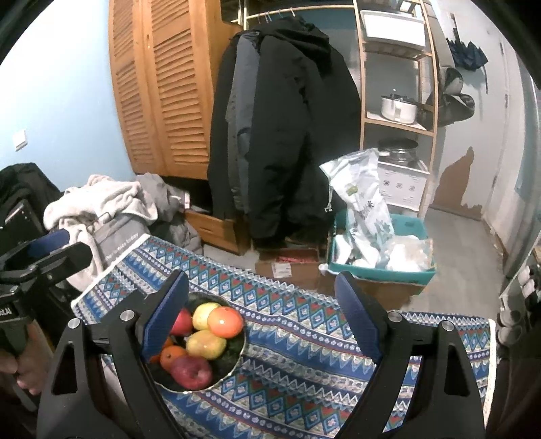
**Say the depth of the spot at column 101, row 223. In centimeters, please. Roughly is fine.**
57

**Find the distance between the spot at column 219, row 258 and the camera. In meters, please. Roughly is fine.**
1.09

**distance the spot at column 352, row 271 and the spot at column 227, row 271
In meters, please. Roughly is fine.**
0.35

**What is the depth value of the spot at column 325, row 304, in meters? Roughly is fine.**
0.41

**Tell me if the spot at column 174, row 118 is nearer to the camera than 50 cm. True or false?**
False.

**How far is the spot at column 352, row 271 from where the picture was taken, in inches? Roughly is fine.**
21

